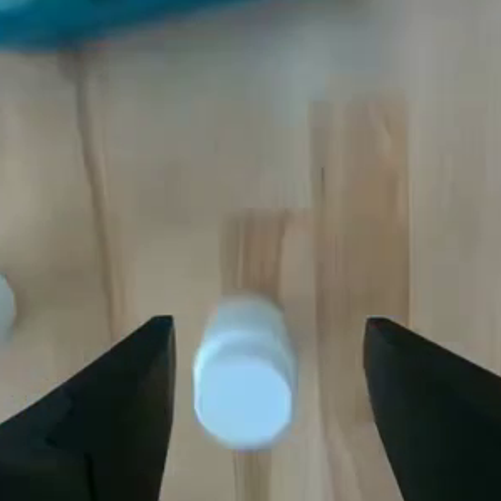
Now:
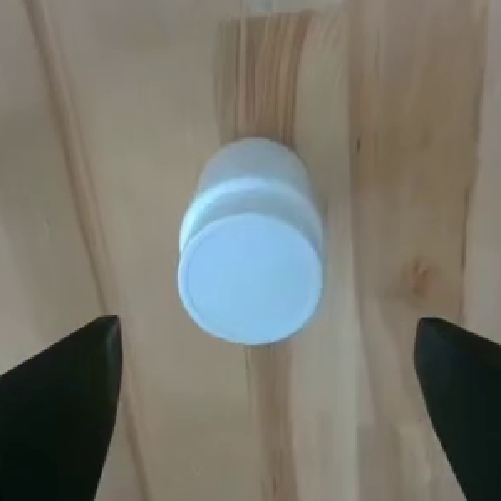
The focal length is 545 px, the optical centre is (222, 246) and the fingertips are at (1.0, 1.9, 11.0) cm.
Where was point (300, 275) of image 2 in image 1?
[276, 401]
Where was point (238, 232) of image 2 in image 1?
[235, 368]
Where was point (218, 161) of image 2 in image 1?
[223, 313]
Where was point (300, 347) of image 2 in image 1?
[278, 461]
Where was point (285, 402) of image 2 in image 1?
out of view
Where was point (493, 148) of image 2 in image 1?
[420, 305]
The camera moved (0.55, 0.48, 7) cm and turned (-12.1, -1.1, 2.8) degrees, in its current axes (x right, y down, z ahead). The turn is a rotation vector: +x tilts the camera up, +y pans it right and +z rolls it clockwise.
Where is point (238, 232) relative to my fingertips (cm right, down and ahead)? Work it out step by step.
Same point in image 1: (235, 368)
Lens distortion: small, but there's too little parallax to triangulate reliably
Depth by eye ≈ 12.8 cm
Right of the camera = (x - centre x) · depth / focal length = (238 - 222) · 12.8 / 545 = 0.4 cm
Down from the camera = (y - centre y) · depth / focal length = (232 - 246) · 12.8 / 545 = -0.3 cm
From the fingertips = (right, down, depth) - fingertips = (0.4, -0.3, 12.8) - (1.0, 1.9, 11.0) = (-0.6, -2.2, 1.8) cm
Between the fingers? no
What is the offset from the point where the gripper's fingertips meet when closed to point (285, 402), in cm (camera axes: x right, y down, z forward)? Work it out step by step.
Same point in image 1: out of view, so can't triangulate
Depth by eye ≈ 23.3 cm
Right of the camera = (x - centre x) · depth / focal length = (285 - 222) · 23.3 / 545 = 2.7 cm
Down from the camera = (y - centre y) · depth / focal length = (402 - 246) · 23.3 / 545 = 6.7 cm
From the fingertips = (right, down, depth) - fingertips = (2.7, 6.7, 23.3) - (1.0, 1.9, 11.0) = (1.7, 4.8, 12.3) cm
Between the fingers? no
